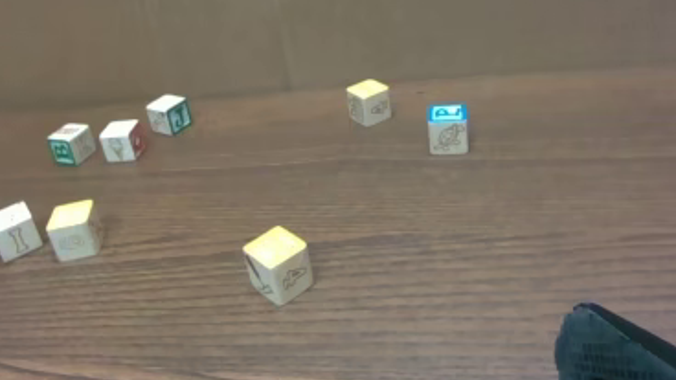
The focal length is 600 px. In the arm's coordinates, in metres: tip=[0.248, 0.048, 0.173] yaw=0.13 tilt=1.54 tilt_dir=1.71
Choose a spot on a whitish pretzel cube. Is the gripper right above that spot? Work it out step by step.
Whitish pretzel cube: pixel (276, 250)
Going straight down, the gripper lands: below the image
Gap right in the image ≈ -0.027 m
Gap up in the image ≈ 0.214 m
Image right, in the arm's axes = (cos(yaw), sin(yaw)) = (cos(0.13), sin(0.13)) = (0.992, 0.130)
Image up, in the arm's axes = (-sin(yaw), cos(yaw)) = (-0.130, 0.992)
Move = gap right · image right + gap up · image up = -0.027 · (0.992, 0.130) + 0.214 · (-0.130, 0.992) = (-0.055, 0.209) m
New position = tip + move = (0.248, 0.048) + (-0.055, 0.209) = (0.193, 0.257) m
Length of the move = √((-0.055)² + 0.209²) = 0.216 m
Lined up (within 0.02 m)? 0.216 ≥ 0.02, so no
